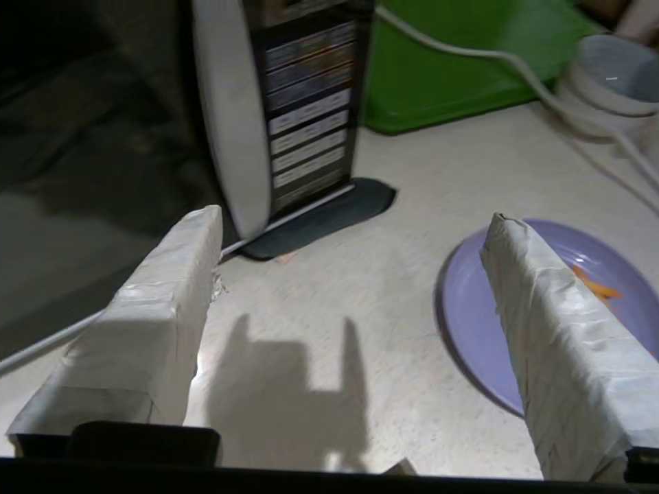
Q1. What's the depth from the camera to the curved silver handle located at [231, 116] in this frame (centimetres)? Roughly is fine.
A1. 25

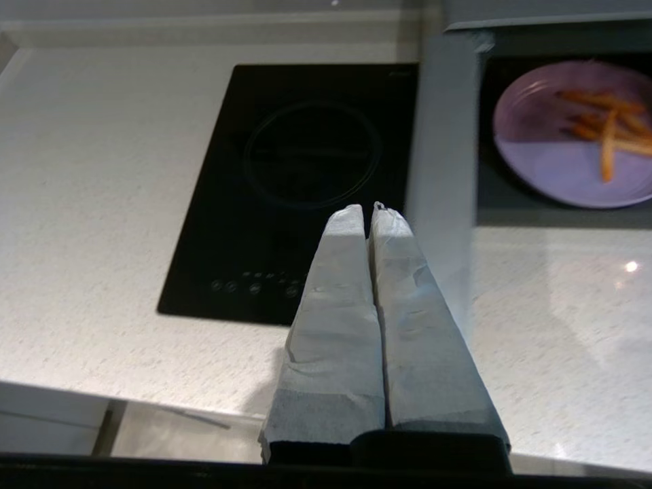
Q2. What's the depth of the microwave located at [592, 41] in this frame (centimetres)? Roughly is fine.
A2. 27

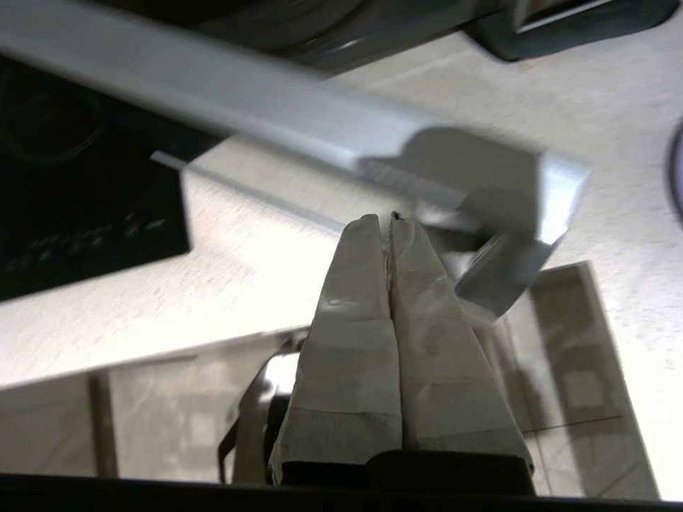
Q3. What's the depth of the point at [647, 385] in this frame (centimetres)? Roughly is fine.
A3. 39

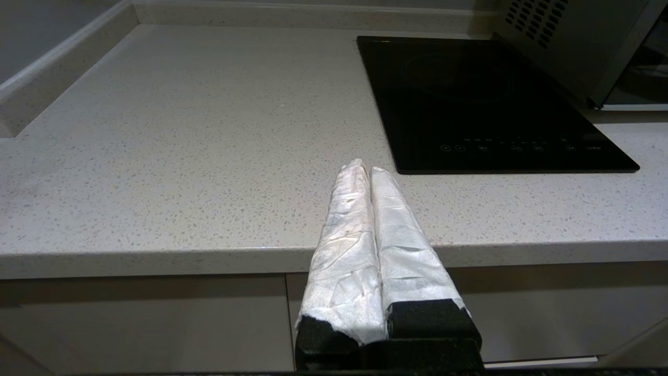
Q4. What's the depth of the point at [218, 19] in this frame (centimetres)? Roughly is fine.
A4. 74

